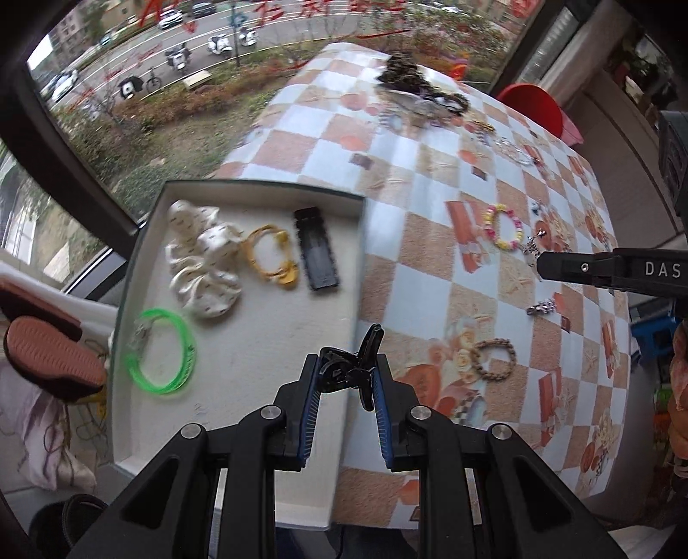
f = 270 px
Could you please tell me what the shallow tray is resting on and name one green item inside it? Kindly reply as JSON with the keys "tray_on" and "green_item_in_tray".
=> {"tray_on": "checked tablecloth", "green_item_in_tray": "green bracelet-like ring"}
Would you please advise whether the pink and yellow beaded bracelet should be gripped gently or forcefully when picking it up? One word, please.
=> Gently
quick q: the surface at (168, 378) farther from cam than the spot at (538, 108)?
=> No
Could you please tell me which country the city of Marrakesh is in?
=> Marrakesh is in Morocco.
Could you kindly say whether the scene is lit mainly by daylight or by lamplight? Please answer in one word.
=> Daylight
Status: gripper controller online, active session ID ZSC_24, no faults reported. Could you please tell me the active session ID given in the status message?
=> The active session ID is ZSC_24.
